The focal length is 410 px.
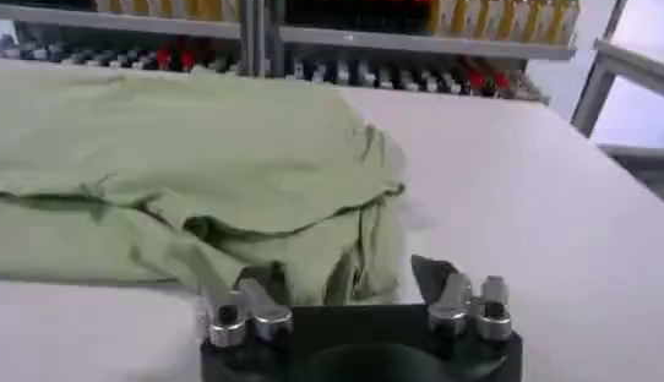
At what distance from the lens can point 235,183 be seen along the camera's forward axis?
1.030 feet

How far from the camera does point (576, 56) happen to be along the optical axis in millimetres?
1671

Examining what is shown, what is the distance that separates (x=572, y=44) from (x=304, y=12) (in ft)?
2.672

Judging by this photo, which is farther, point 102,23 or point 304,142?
point 102,23

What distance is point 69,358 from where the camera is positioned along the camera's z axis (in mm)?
184

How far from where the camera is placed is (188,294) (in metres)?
0.221

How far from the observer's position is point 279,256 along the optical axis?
24.7cm

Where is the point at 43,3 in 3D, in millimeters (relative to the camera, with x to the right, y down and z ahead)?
(-833, -542, 1164)

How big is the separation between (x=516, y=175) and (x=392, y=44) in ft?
3.008

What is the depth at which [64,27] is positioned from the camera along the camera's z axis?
139.5cm

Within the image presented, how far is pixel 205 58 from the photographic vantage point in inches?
52.07

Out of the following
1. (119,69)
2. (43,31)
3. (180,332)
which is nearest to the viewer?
(180,332)

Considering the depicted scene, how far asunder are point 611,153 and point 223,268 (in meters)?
2.368

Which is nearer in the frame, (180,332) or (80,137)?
(180,332)

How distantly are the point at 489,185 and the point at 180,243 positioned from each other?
0.253 metres

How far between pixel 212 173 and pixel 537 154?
0.317 metres

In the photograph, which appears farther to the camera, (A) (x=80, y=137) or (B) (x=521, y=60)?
(B) (x=521, y=60)

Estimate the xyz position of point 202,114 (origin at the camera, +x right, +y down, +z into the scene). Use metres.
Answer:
(-0.137, -0.081, 0.432)

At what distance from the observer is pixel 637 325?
22.5 centimetres

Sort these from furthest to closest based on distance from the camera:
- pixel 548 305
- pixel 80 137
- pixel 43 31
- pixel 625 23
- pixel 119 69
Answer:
1. pixel 625 23
2. pixel 43 31
3. pixel 119 69
4. pixel 80 137
5. pixel 548 305

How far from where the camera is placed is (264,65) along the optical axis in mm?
1147

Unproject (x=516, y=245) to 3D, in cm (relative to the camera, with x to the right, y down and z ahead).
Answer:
(12.8, 3.8, 27.9)

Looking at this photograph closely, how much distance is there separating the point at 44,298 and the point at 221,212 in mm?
107
